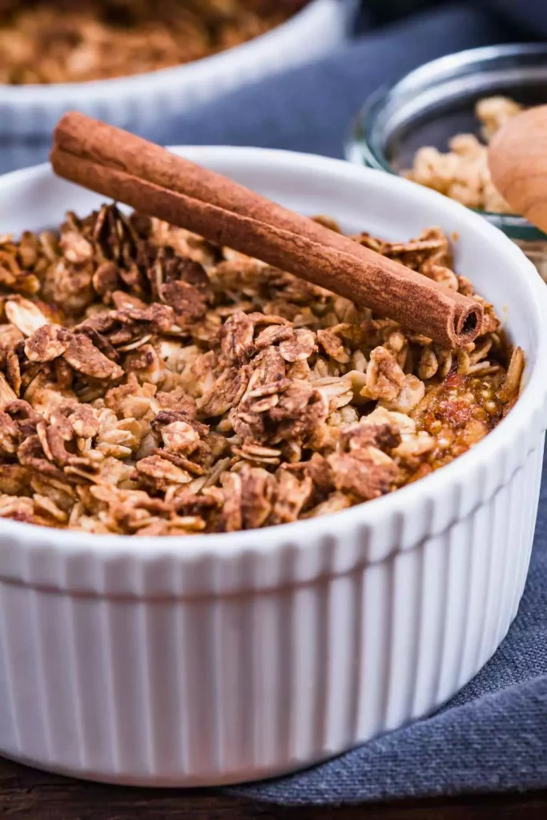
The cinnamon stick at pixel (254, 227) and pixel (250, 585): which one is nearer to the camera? pixel (250, 585)
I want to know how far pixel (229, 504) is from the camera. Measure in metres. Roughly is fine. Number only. 0.26
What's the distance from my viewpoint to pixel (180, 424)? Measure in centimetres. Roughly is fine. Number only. 27
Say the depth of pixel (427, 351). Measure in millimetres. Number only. 286
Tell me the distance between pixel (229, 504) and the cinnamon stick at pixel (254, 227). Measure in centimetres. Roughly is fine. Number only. 6
